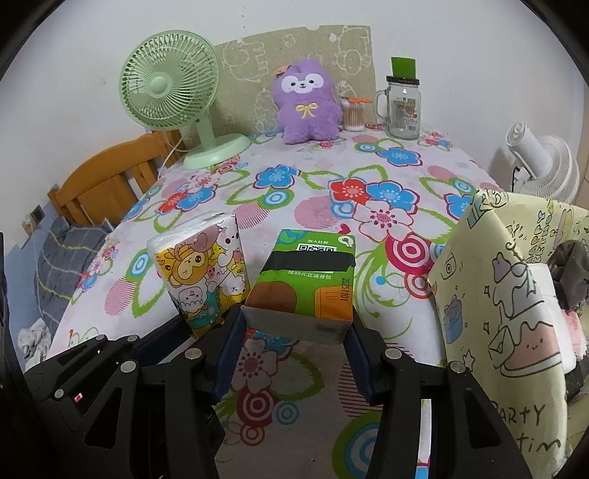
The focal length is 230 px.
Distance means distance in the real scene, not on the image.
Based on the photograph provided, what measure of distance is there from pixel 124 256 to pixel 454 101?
0.839m

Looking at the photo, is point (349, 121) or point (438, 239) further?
point (349, 121)

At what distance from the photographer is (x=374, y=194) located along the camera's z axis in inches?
10.66

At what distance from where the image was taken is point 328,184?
301mm

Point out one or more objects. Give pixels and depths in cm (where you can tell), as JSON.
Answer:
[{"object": "yellow cartoon-print bag", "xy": [515, 295]}, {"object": "green tissue pack", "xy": [309, 273], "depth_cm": 11.8}]

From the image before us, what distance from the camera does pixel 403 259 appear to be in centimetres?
19.4

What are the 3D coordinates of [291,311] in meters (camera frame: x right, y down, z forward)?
(-0.001, 0.027, 0.100)

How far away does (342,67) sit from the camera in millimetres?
410

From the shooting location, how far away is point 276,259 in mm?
129

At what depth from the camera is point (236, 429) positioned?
0.382 ft

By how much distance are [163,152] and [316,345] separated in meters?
0.677

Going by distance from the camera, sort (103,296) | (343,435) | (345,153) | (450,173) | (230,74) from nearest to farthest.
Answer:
(343,435) < (103,296) < (450,173) < (345,153) < (230,74)

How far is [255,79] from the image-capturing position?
44.8 cm

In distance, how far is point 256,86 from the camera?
0.462 meters

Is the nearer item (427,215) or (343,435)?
(343,435)

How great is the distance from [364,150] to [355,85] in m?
0.243

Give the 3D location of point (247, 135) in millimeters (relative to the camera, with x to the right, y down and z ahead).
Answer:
(-127, -327, 564)

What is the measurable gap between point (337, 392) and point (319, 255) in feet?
0.301
